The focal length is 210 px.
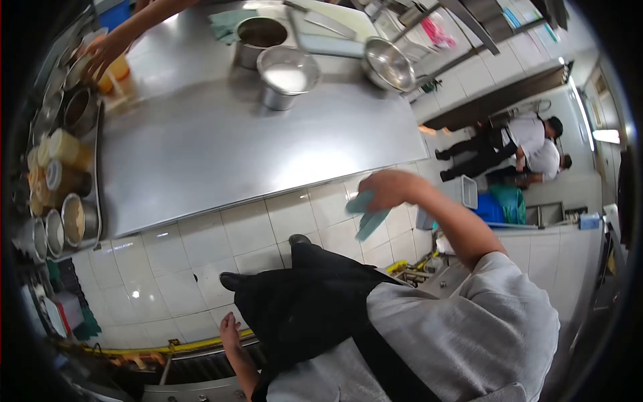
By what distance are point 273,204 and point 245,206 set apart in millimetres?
185

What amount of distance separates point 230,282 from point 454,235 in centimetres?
107.1

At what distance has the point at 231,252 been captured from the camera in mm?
1123

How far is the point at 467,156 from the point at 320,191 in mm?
1733

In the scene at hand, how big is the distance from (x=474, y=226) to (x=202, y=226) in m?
1.279

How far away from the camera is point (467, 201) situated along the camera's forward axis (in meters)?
1.533

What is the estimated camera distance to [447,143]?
2.152 meters

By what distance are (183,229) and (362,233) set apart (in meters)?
1.069

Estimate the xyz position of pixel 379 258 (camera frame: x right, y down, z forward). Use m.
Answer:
(0.484, 0.507, 1.579)

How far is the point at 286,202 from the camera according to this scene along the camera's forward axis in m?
1.327

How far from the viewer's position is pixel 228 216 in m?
1.146

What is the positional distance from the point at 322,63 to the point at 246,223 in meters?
0.965

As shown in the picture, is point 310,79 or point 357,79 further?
point 357,79

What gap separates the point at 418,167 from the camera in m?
1.875

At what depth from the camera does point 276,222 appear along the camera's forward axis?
1.274m

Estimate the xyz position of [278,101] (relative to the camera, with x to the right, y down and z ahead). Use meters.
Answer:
(-0.113, -0.257, 0.510)

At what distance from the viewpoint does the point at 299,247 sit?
0.895 m

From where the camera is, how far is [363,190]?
1.486 feet

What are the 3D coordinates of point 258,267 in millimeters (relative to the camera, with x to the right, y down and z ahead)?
(-384, 441, 1196)
